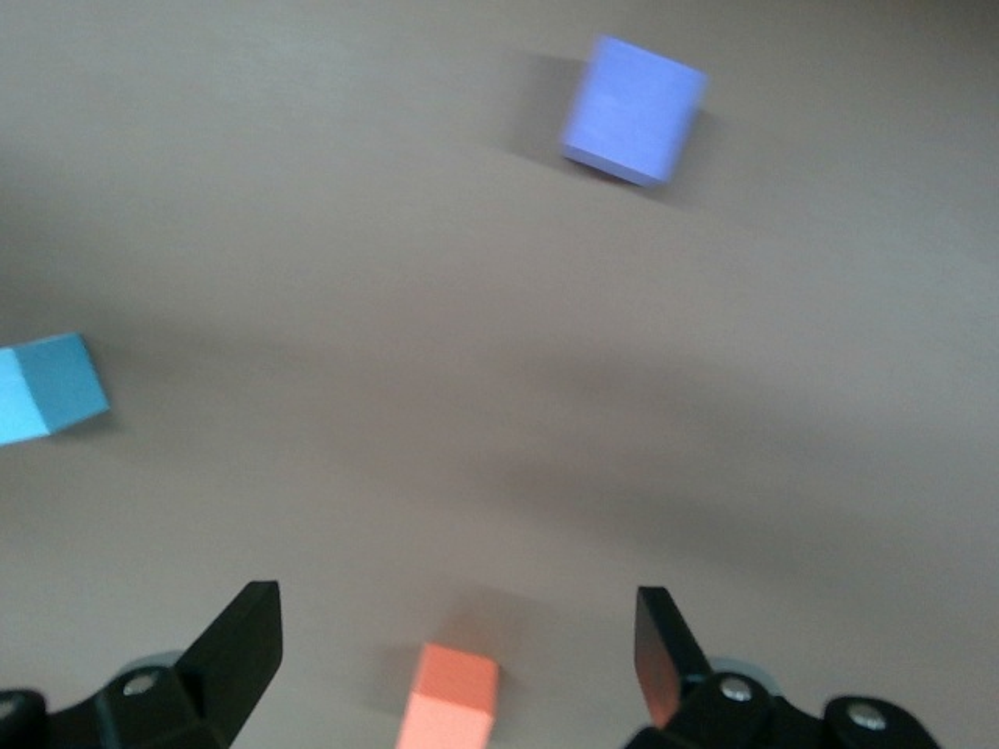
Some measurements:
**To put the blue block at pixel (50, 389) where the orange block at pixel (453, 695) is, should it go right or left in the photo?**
right

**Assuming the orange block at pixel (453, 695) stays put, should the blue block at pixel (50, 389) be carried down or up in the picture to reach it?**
down

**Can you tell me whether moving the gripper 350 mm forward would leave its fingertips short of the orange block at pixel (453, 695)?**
No.

